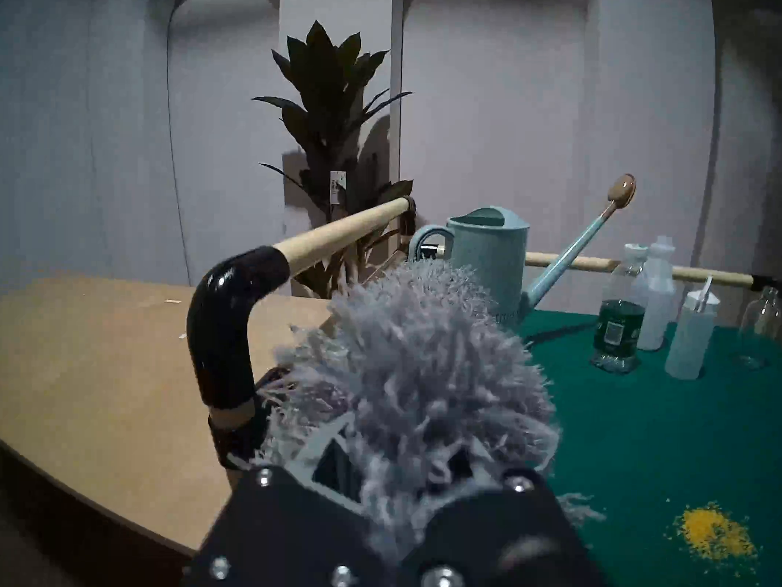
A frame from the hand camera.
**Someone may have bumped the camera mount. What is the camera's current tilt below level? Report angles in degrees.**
19

